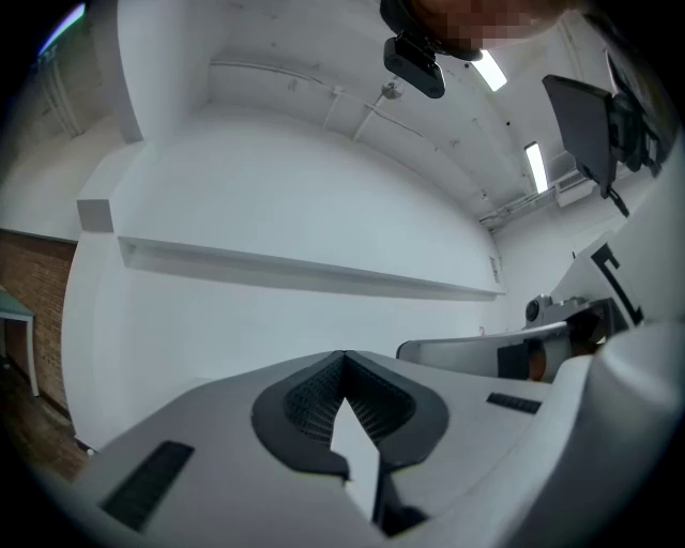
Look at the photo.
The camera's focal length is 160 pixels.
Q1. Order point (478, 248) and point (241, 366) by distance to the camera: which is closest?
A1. Point (241, 366).

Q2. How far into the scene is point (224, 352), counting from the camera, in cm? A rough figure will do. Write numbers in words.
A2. Seventy-five centimetres.

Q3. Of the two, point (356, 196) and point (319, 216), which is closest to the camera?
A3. Point (319, 216).

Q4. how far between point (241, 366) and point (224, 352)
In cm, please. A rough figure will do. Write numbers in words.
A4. Thirteen centimetres.

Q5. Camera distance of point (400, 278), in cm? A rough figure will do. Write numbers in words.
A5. One hundred thirty-nine centimetres.

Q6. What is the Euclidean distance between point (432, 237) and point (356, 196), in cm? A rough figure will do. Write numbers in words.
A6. Ninety-seven centimetres.

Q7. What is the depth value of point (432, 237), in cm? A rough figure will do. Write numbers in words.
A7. One hundred fifty-nine centimetres.

